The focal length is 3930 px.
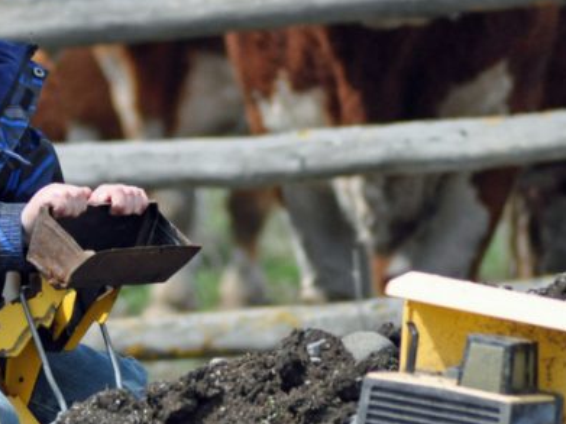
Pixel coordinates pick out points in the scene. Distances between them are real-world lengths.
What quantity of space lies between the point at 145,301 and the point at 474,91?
6631 millimetres

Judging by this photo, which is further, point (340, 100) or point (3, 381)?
point (340, 100)

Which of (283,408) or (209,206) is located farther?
(209,206)

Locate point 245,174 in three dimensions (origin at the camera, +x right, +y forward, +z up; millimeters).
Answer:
(-104, 10913, 104)

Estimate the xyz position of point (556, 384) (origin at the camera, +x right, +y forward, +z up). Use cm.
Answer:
(35, 502, -22)

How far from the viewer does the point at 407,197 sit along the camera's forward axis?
12.7m

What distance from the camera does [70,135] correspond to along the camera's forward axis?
15.7m

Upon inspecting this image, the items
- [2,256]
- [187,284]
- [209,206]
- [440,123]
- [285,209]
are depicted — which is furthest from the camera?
[209,206]

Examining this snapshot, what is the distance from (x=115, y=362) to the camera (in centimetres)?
670

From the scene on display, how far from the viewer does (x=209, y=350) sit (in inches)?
433

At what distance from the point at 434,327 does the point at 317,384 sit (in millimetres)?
1007

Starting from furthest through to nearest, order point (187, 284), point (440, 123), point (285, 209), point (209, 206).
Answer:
point (209, 206)
point (187, 284)
point (285, 209)
point (440, 123)

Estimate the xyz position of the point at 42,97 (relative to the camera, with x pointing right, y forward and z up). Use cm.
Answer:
(-92, 1504, 44)

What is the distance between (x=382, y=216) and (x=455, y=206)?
245mm

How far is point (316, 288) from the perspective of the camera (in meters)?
13.2

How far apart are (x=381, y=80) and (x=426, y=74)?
15cm

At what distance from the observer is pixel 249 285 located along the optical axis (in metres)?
18.0

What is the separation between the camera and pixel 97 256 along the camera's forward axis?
5.87 m

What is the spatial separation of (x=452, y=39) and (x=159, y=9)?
1.88m

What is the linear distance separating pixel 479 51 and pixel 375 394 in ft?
24.4

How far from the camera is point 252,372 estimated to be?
641 centimetres

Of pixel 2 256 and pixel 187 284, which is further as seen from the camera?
pixel 187 284

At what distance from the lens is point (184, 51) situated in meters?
15.1
